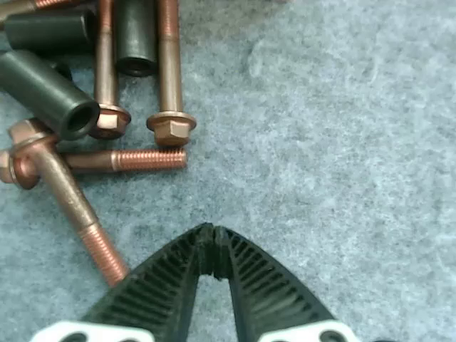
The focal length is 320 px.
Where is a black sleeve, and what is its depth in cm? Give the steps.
Pixel: (44, 90)
Opposite edges: (31, 111), (61, 74)
Size in pixels = sqrt((61 - 31)^2 + (111 - 74)^2) = 48 px
Real size: about 1.7 cm
Depth = focal length * real size / size in pixels = 320 * 1.7 / 48 = 11.3 cm
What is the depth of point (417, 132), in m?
0.143
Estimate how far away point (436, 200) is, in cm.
13.9
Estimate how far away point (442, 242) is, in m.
0.136
